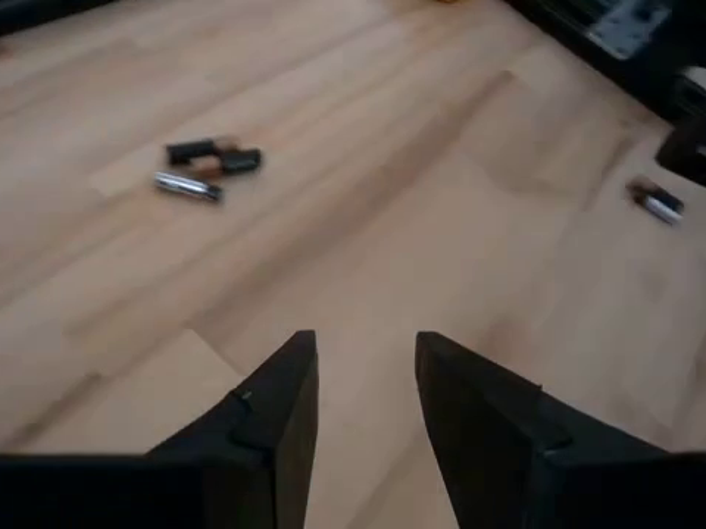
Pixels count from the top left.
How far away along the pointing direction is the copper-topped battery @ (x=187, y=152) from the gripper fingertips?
Looks like 22.2cm.
